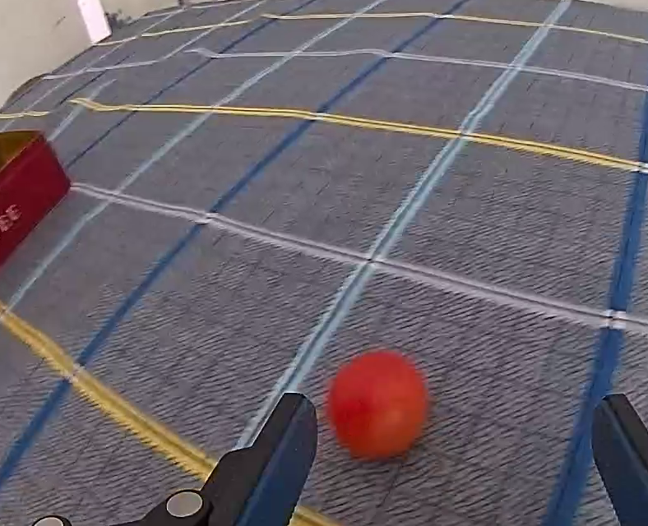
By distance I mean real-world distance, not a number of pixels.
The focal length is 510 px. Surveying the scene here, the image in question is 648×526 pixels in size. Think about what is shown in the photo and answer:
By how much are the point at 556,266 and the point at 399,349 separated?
7.5cm

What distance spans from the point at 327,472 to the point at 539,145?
0.21m

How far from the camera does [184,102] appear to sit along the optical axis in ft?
1.39

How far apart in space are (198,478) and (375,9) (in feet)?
1.65

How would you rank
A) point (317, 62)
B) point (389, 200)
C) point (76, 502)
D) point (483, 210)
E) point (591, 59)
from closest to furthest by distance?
point (76, 502) < point (483, 210) < point (389, 200) < point (591, 59) < point (317, 62)

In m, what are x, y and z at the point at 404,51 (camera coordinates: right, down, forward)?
(0.060, -0.177, 0.395)

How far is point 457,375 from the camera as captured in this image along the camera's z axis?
0.17m

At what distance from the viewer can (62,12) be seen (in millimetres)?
1661

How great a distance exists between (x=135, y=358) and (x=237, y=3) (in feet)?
2.10

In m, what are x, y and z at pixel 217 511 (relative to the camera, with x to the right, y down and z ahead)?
(-0.020, 0.040, 0.076)

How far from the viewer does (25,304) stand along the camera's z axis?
0.891ft

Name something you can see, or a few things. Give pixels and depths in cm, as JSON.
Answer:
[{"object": "red tomato", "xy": [378, 405], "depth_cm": 14.4}]

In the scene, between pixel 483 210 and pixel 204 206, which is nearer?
pixel 483 210

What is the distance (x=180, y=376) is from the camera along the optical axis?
20.3cm

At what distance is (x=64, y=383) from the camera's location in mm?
216

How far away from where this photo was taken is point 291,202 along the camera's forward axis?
10.65 inches

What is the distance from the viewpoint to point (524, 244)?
20.7cm

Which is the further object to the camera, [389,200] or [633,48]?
[633,48]
